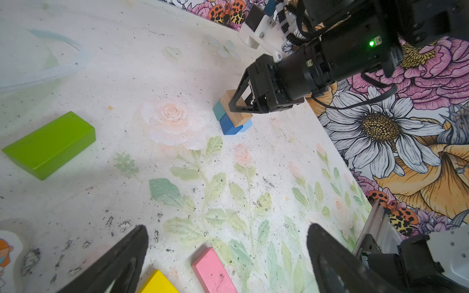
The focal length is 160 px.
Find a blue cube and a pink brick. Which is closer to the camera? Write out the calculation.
Blue cube: at (228, 128), depth ≈ 31.8 cm
Pink brick: at (209, 270), depth ≈ 19.7 cm
Compare the depths: 19.7 < 31.8
Closer: pink brick
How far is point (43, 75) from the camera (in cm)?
20.9
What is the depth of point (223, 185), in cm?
27.7
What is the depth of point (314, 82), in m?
0.20
